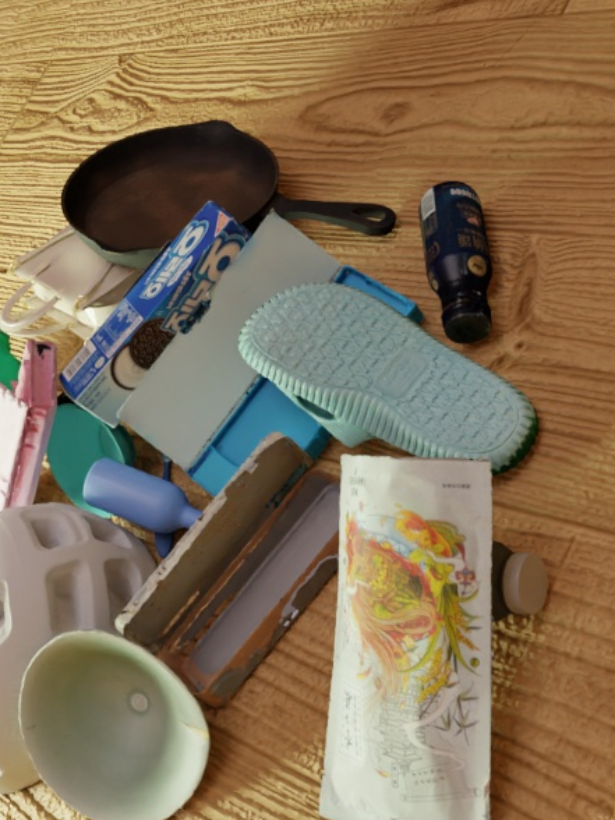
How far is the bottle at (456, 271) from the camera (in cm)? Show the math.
Edge pixels: (448, 181), (468, 343)
True span ≈ 14.2 cm
Apparent span = √((468 − 448)² + (343 − 181)²) = 163 px
Focal length ≈ 1280 px
Distance from the camera = focal length × true span ÷ apparent span = 1280 × 14.2 ÷ 163 = 111.5 cm
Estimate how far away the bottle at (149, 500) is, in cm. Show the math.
Edge pixels: (86, 474), (197, 521)
True span ≈ 11.1 cm
Apparent span = √((197 − 86)² + (521 − 474)²) = 121 px
Distance from the camera = focal length × true span ÷ apparent span = 1280 × 11.1 ÷ 121 = 117.4 cm
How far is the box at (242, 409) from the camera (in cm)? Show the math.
Edge pixels: (358, 270), (196, 483)
True span ≈ 24.3 cm
Apparent span = √((358 − 196)² + (483 − 270)²) = 268 px
Distance from the camera = focal length × true span ÷ apparent span = 1280 × 24.3 ÷ 268 = 116.1 cm
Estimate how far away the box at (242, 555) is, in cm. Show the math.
Edge pixels: (329, 473), (167, 666)
True span ≈ 21.0 cm
Apparent span = √((329 − 167)² + (666 − 473)²) = 252 px
Distance from the camera = focal length × true span ÷ apparent span = 1280 × 21.0 ÷ 252 = 106.7 cm
